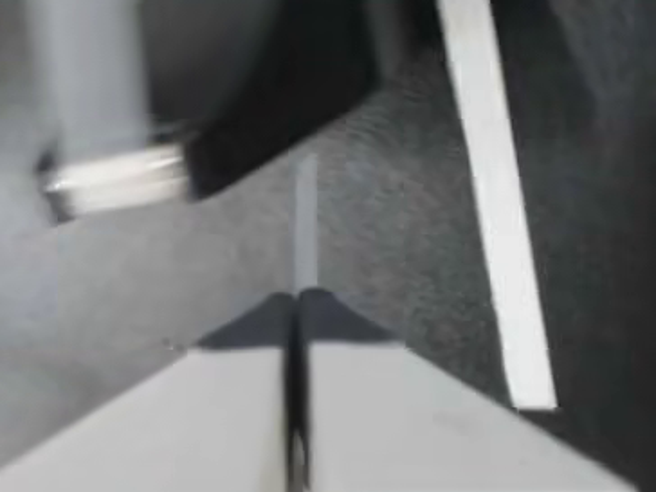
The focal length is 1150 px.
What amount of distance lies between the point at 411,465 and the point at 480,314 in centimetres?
15.4

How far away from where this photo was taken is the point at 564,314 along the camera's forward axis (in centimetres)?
21.5

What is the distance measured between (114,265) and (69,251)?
0.014 m

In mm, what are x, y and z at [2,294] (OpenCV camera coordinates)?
(-84, 12, 294)

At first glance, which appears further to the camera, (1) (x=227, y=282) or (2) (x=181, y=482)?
(1) (x=227, y=282)

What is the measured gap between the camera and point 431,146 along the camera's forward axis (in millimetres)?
219

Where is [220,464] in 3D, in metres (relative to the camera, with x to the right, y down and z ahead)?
(-0.007, 0.014, 0.073)

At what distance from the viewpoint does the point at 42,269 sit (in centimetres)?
28.5

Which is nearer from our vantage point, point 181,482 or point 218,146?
point 181,482

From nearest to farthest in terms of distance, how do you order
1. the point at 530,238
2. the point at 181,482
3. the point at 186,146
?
the point at 181,482 → the point at 186,146 → the point at 530,238

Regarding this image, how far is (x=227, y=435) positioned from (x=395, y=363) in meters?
0.021

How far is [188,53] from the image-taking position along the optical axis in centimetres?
17.4

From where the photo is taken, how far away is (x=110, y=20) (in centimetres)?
17.8

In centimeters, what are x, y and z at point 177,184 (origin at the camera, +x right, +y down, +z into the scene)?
(-2.2, -0.9, 17.0)

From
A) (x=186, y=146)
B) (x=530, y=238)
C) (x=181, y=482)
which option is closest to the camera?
(x=181, y=482)

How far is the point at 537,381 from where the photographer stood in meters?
0.221

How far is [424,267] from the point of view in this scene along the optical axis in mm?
227

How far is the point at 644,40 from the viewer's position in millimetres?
195

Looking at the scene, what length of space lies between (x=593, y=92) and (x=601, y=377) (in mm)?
53

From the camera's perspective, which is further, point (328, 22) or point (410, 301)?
point (410, 301)

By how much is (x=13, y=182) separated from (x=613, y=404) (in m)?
0.153

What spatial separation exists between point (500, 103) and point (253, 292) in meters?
0.073

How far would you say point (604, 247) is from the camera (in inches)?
8.19
